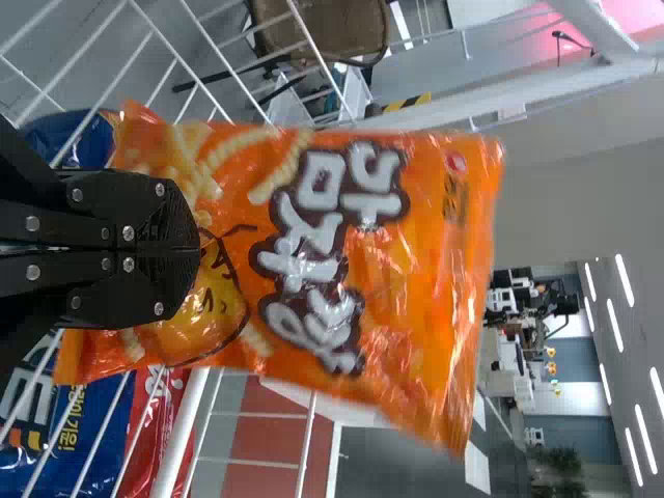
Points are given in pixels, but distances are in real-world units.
[INFO] Euclidean point 50,274–point 112,175: 3 centimeters
[INFO] distance between point 580,236 and point 638,243: 28 centimeters
[INFO] nearer to lens (point 580,236 / point 50,274): Point 50,274
[INFO] measured distance point 47,470 to point 154,199: 20 centimeters
[INFO] point 154,199 camera range: 14 centimeters
[INFO] less depth (point 638,243 vs point 112,268): Point 112,268
[INFO] camera depth of point 112,175: 12 centimeters
